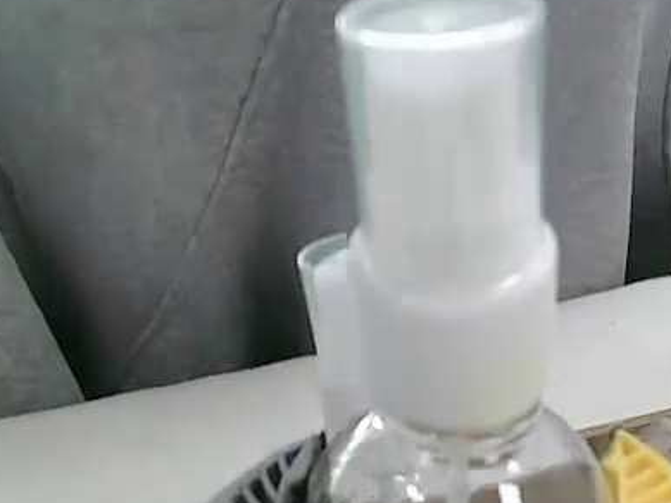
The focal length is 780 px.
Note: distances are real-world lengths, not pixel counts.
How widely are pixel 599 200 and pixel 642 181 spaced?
1.39 inches

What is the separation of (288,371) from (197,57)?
0.536 feet

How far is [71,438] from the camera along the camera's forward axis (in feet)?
1.256

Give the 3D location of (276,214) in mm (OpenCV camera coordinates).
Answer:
(-30, -19, 404)

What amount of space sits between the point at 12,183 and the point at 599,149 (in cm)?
29.6

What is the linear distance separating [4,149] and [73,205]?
4.1cm

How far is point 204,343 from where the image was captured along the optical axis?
44.2cm

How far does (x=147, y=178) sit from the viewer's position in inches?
15.42

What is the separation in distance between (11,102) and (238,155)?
3.93 inches

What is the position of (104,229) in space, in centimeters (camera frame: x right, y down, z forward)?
(-11.7, -1.0, 41.0)

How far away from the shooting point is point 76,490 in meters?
0.348

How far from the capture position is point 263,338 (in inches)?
17.79

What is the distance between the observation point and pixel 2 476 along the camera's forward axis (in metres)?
0.366

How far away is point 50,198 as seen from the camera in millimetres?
400

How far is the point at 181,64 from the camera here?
0.359 metres

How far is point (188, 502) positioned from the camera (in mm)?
332

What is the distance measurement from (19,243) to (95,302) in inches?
1.90

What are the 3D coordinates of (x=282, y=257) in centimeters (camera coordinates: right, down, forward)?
(-2.9, 0.3, 42.2)
